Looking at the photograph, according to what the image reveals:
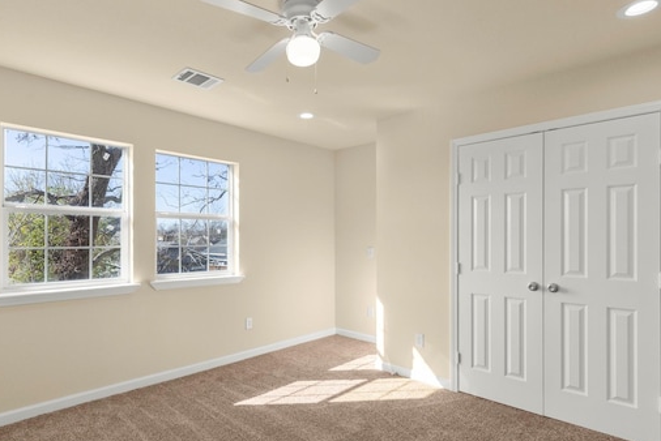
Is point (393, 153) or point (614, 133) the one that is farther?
point (393, 153)

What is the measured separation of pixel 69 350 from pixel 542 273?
3.63 m

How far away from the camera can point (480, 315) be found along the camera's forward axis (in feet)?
11.2

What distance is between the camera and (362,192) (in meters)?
5.33

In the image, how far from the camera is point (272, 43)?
255 cm

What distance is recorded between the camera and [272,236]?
15.5ft

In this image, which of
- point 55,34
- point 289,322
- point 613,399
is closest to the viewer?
point 55,34

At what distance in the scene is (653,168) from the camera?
2724 millimetres

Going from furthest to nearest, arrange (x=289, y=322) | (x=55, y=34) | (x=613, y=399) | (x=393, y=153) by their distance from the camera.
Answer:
(x=289, y=322)
(x=393, y=153)
(x=613, y=399)
(x=55, y=34)

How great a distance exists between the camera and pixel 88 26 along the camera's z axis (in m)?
2.23

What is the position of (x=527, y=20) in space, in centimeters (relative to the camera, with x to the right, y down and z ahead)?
(106, -109, 237)

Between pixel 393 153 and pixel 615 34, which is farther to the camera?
pixel 393 153

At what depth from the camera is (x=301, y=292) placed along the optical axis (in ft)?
16.6

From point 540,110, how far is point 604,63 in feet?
1.45

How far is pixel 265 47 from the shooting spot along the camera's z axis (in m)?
2.60

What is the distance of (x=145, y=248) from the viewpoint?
353 cm

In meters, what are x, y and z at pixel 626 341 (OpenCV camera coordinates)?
(1.89, 0.78, 2.78)

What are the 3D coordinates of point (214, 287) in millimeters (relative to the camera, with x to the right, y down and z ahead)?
(-1191, 690, 4080)

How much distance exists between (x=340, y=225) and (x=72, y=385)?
3546 mm

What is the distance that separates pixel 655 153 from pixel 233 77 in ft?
9.22

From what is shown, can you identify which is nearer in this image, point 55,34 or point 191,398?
point 55,34

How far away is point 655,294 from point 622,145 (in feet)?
3.15

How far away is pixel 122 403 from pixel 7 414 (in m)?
0.75
